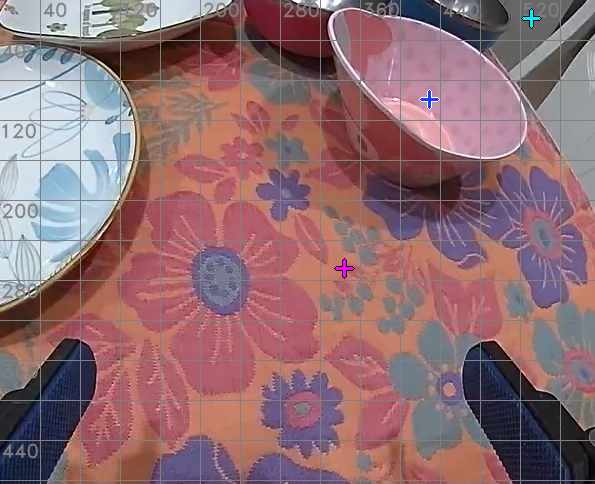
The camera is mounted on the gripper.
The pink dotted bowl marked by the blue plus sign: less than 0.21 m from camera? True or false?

false

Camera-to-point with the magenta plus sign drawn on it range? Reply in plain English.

Maybe 0.243 m.

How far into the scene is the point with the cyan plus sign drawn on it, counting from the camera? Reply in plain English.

I'd say 1.280 m.

